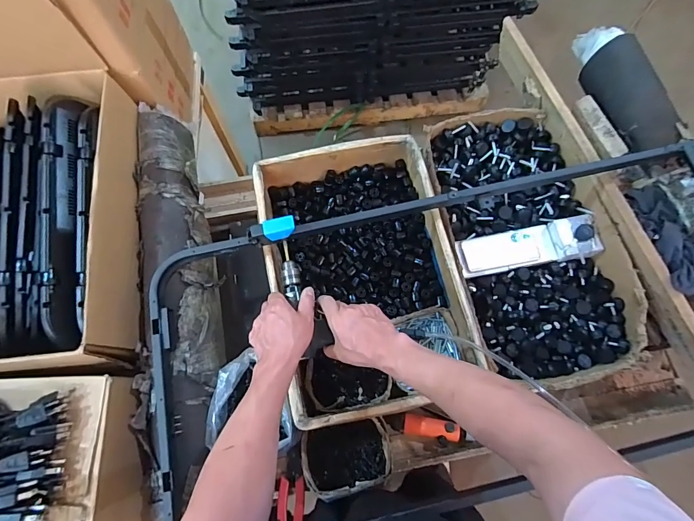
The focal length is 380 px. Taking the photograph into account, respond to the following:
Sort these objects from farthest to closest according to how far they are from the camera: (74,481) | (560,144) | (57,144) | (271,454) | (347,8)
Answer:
1. (347,8)
2. (560,144)
3. (57,144)
4. (74,481)
5. (271,454)

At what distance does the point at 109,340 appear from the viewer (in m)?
0.625

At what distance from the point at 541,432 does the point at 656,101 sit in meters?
0.806

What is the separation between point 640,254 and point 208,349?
84.3cm

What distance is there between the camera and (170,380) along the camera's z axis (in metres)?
0.628

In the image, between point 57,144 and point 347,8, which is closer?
point 57,144

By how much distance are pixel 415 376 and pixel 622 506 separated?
26.0 centimetres

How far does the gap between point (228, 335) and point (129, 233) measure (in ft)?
1.117

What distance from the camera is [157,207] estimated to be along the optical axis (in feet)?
2.412

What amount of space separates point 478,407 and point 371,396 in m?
0.323

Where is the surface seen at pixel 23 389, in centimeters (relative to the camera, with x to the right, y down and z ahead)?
(-49.3, 19.7, 57.6)

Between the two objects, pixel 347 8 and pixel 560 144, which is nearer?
pixel 560 144

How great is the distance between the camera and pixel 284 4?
122.9cm

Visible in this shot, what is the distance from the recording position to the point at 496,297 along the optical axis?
80.4 centimetres

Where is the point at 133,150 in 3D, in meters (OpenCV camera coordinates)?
(-0.435, -0.224, 0.771)

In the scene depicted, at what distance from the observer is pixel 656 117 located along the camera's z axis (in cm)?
80.1

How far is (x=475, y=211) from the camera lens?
34.63 inches

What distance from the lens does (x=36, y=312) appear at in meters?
0.621

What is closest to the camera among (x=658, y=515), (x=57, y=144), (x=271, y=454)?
(x=658, y=515)

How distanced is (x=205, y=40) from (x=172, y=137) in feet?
5.224

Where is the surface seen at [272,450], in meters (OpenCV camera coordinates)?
(-0.095, 0.243, 0.484)

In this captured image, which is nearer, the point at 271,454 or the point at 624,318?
the point at 271,454

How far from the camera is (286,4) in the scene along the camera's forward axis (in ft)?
4.021
